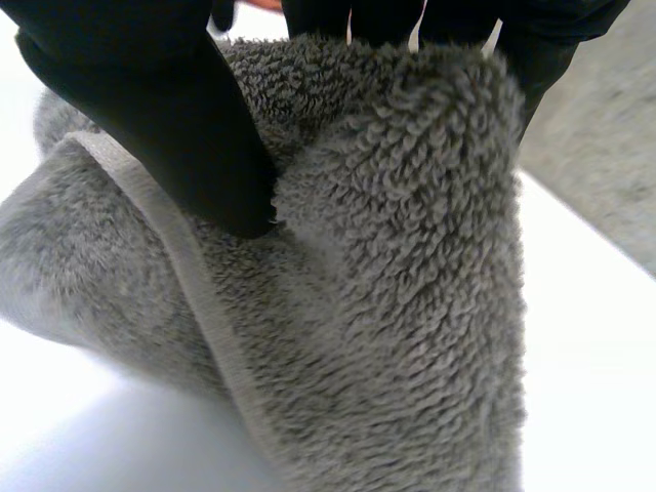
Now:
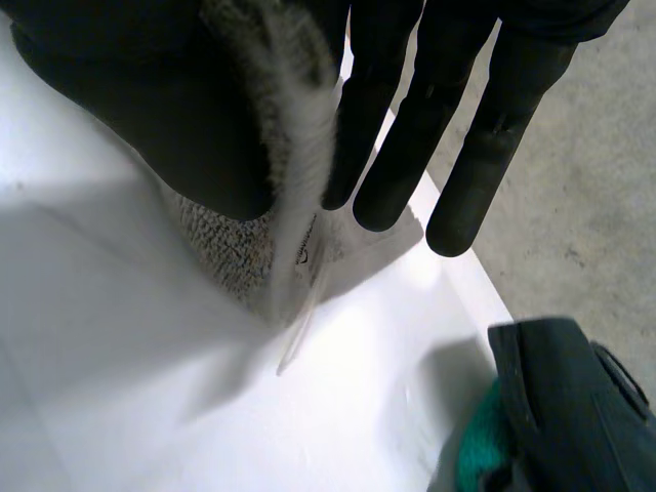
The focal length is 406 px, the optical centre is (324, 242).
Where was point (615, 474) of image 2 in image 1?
out of view
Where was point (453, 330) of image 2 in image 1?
out of view
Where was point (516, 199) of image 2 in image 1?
out of view
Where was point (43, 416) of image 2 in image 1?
out of view
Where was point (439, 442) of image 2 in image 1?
out of view
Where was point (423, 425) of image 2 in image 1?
out of view
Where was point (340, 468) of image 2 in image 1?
out of view
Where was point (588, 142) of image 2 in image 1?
out of view
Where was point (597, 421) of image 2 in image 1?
out of view
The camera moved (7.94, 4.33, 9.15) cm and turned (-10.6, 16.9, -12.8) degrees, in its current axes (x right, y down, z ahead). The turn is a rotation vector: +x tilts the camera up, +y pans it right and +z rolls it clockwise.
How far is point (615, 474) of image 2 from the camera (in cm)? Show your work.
In image 1: out of view, so can't triangulate
Depth ≈ 17.6 cm
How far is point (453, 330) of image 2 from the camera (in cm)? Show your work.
In image 1: out of view, so can't triangulate
Depth ≈ 35.3 cm
